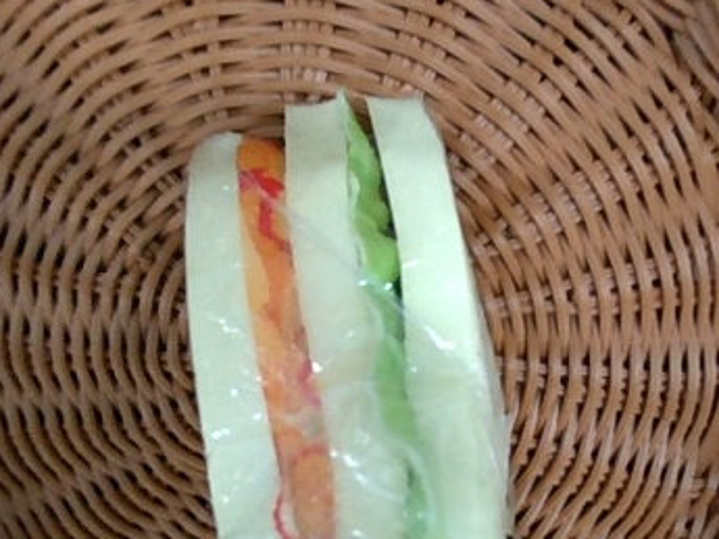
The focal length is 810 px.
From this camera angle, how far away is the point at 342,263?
0.13 metres

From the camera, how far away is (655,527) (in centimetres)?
19.2

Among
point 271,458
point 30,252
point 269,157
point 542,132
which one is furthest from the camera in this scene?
point 30,252

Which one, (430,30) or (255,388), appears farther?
(430,30)

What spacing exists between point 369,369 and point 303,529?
26 millimetres

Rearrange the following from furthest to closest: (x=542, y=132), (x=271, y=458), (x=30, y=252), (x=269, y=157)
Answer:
(x=30, y=252) → (x=542, y=132) → (x=269, y=157) → (x=271, y=458)

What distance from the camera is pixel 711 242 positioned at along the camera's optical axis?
0.583ft

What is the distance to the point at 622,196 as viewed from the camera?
0.589 feet

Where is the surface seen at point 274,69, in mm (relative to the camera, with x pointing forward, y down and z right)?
(188, -45, -19)

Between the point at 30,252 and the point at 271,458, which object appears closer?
the point at 271,458

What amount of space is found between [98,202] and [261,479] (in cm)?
9.8

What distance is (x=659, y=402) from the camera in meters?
0.18

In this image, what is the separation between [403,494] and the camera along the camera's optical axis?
121 millimetres

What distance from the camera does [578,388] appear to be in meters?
0.19

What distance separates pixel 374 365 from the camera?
12.6cm

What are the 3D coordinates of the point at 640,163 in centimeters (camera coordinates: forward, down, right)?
(17.7, -2.4, 6.3)

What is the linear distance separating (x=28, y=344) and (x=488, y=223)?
4.55 inches

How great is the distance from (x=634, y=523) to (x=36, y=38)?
7.03 inches

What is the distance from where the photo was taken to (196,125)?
0.630 ft

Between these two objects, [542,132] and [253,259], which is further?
[542,132]

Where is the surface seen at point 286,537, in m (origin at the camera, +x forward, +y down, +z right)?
(0.121, 0.040, -0.011)

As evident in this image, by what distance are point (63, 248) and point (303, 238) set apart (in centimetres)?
9.0

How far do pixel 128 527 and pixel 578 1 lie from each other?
0.17 metres
